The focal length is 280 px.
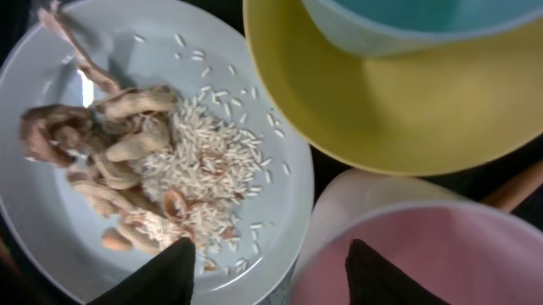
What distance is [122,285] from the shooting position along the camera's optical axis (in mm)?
62

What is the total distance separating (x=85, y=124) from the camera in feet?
0.52

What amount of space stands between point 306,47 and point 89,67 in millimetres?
121

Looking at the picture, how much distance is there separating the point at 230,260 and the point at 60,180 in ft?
0.41

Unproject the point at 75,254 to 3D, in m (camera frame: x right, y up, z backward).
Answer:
(-0.134, -0.071, -0.189)

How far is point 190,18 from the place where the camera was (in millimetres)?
138

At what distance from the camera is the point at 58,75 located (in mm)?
167

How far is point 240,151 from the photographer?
0.15 m

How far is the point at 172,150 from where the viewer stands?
158 millimetres

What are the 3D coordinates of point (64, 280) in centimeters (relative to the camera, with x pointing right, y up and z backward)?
(-13.4, -8.4, -17.8)

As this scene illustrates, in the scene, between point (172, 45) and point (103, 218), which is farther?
point (103, 218)

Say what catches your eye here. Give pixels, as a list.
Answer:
- pink cup (440, 254)

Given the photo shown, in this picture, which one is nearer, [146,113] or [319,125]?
[319,125]

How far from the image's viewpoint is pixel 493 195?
0.461 feet

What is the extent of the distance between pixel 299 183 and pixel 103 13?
0.14 meters

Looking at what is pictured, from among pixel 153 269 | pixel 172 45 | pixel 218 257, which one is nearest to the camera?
pixel 153 269

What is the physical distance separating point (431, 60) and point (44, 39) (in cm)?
20.6

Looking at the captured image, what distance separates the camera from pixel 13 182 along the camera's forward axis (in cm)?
17.6
